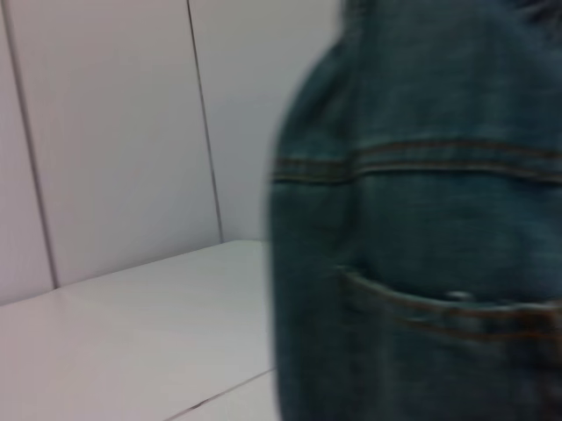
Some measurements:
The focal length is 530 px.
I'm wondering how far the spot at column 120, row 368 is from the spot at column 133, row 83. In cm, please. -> Roughly 67.5cm.
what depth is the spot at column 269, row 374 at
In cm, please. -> Roughly 47.1cm.
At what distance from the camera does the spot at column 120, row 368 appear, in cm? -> Roughly 53.7cm.
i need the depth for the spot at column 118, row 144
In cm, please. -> Roughly 104.0cm.
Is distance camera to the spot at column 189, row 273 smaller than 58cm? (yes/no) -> No.
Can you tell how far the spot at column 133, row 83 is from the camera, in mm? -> Roughly 1058mm.
